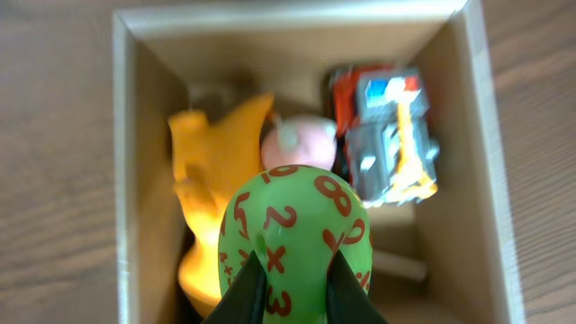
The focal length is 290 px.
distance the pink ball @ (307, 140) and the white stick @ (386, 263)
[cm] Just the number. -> 12.3
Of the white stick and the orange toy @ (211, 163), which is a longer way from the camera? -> white stick
